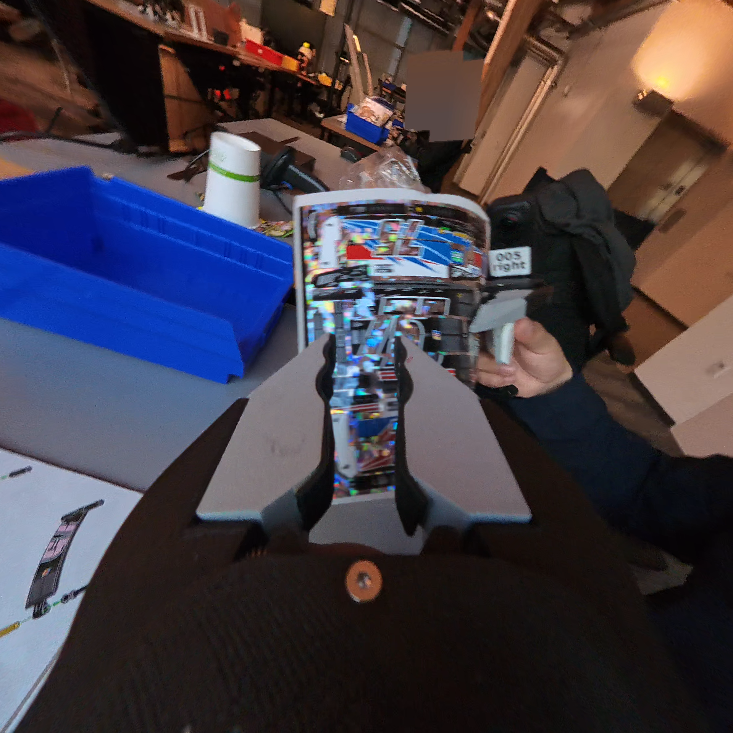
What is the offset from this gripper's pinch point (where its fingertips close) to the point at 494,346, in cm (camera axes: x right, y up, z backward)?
(11.5, 0.3, -12.4)

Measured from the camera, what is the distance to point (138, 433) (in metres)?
0.287

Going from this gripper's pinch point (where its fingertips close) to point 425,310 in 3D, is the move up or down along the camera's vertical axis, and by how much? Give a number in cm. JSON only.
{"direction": "up", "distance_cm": 2.1}

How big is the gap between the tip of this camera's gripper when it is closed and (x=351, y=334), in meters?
0.040

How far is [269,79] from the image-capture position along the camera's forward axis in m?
4.073

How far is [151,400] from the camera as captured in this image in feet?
1.032

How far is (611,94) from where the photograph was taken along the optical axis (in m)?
4.141

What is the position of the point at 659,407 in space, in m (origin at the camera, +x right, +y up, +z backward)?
(2.284, -0.317, -2.398)

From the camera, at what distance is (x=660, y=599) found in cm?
30.3

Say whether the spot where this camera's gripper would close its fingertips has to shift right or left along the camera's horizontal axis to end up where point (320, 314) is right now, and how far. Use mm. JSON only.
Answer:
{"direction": "left", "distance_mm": 28}

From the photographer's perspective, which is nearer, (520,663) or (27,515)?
(520,663)

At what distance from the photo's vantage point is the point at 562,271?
0.962 m

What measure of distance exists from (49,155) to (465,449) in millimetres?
705

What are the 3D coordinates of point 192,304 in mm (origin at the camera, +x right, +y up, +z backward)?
(-244, 88, -433)

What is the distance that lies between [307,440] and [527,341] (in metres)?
0.249

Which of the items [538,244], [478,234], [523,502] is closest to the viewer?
[523,502]

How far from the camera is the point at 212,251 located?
0.455m

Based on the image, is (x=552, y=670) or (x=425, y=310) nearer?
(x=552, y=670)

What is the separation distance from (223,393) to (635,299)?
21.452 feet

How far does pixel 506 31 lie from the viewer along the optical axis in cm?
255.4

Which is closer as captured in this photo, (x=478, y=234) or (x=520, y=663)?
(x=520, y=663)

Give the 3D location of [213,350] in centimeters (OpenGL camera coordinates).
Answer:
(-15.8, 1.6, -31.6)

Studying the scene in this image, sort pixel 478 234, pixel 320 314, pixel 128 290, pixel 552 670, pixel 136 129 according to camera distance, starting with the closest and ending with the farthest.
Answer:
pixel 552 670, pixel 320 314, pixel 478 234, pixel 128 290, pixel 136 129

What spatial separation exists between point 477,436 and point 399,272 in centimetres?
13.6

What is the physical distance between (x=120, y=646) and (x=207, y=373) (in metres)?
0.335

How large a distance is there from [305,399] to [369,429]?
10.6 centimetres

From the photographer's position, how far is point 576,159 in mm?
4605
